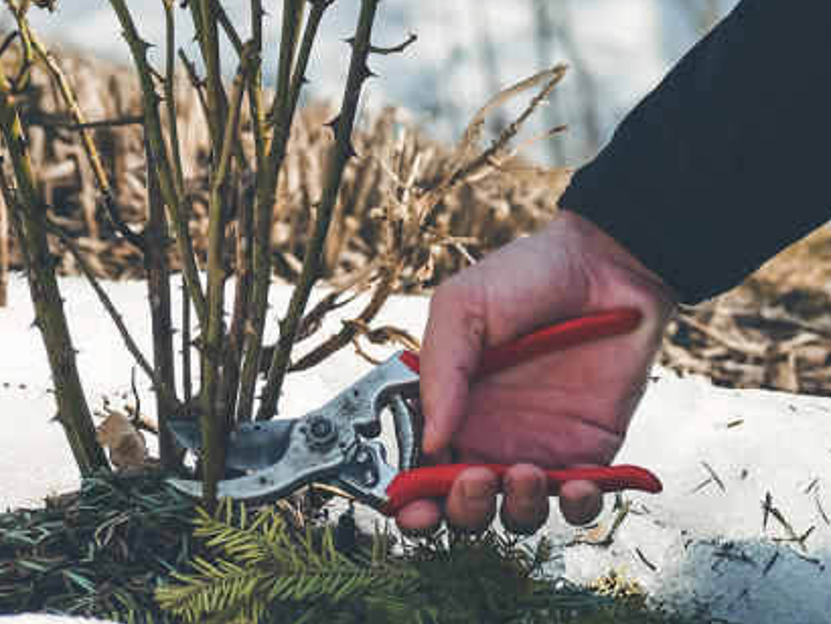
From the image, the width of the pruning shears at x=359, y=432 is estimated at 5.7 cm.
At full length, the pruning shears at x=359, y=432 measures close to 20.2 cm.
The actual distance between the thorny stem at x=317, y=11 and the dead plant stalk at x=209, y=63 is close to 5.1 cm.
